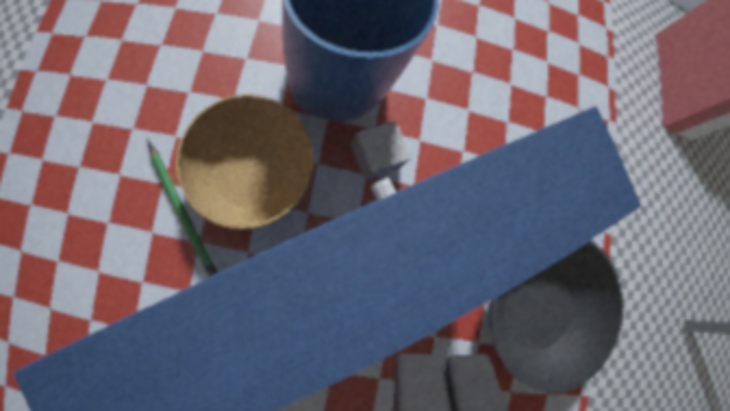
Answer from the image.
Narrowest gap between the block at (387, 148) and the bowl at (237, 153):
33 mm
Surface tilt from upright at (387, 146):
90 deg
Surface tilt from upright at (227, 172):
90 deg
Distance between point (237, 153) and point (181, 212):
57 mm
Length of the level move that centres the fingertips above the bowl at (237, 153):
121 mm
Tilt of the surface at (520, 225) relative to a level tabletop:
0 deg
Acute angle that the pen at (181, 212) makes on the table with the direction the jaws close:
58 deg
